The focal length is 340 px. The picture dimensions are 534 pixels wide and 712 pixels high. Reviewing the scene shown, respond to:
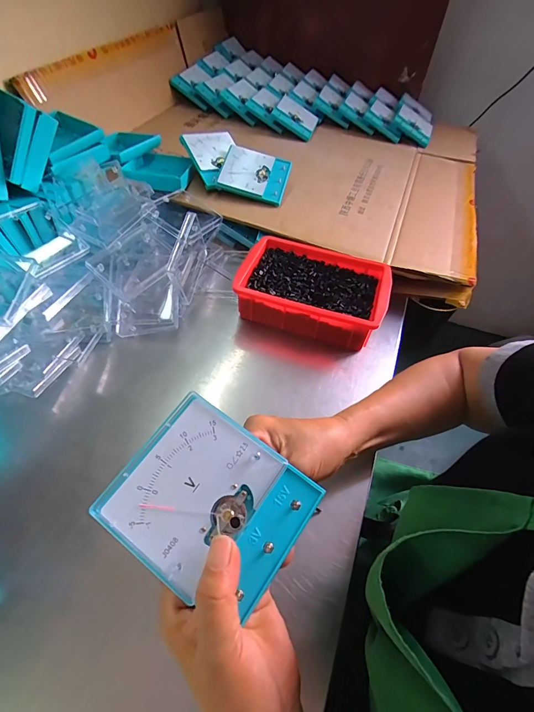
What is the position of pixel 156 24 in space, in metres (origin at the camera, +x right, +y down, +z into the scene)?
(-0.243, -0.728, 0.740)

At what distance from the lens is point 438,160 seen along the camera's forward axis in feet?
2.461

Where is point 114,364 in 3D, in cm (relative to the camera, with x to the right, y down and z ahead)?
(-20.0, 1.1, 44.2)

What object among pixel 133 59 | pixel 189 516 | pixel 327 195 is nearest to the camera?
pixel 189 516

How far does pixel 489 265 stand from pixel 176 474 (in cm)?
139.4

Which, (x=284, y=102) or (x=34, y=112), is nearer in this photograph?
(x=34, y=112)

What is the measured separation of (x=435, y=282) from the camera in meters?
0.500

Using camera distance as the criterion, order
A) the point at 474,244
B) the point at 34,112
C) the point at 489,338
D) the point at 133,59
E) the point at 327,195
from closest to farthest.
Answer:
the point at 34,112
the point at 474,244
the point at 327,195
the point at 133,59
the point at 489,338

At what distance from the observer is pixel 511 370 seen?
0.969 feet

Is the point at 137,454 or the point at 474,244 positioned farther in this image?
the point at 474,244

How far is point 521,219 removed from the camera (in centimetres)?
105.7

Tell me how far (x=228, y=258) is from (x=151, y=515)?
17.87 inches

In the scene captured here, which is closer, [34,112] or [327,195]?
[34,112]

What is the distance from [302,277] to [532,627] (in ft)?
1.391

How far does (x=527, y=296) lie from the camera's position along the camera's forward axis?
1.381m

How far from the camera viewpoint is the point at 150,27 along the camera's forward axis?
71.7cm

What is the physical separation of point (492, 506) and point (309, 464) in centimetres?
12.0

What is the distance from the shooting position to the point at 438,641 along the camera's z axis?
208 mm

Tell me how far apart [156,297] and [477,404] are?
423 mm

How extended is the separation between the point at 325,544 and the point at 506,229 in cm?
120.3

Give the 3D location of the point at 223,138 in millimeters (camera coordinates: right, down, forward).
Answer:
(-78, -392, 609)

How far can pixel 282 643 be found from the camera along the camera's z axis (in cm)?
21.3

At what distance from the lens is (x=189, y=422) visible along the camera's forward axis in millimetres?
236
